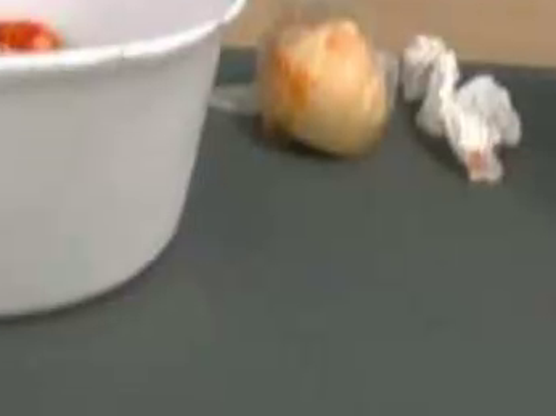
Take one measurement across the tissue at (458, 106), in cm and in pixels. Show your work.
Real size ≈ 5.7 cm
Edge pixels: (430, 135), (490, 76)
Size in the image = sqrt((490 - 430)^2 + (135 - 76)^2) = 84 px
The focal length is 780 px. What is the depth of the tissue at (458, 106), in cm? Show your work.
Distance from the camera = focal length * real size / size in the image = 780 * 5.7 / 84 = 52.9 cm
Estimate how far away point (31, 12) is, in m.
0.47
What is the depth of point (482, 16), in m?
0.83
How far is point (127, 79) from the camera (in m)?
0.31
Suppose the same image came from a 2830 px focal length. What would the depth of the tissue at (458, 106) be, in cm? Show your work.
Distance from the camera = focal length * real size / size in the image = 2830 * 5.7 / 84 = 192.0 cm
